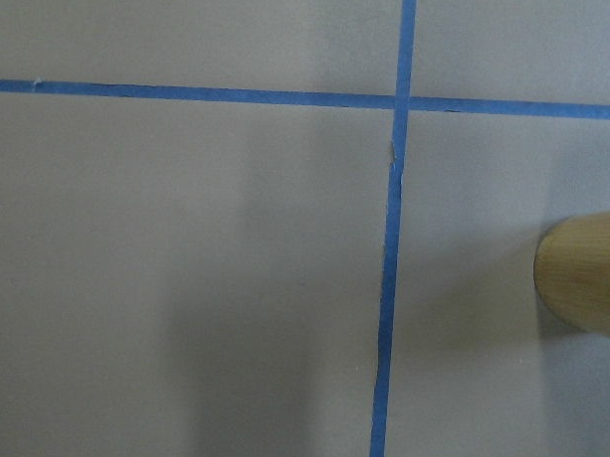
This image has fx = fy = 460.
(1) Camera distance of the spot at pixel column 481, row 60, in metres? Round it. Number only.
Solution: 0.33
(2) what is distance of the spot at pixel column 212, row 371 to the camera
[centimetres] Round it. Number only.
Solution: 34
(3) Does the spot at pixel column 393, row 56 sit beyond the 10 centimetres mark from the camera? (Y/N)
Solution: Y
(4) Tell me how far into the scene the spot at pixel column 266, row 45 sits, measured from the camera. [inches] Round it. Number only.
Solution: 14
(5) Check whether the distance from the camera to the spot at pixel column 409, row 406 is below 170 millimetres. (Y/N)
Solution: N
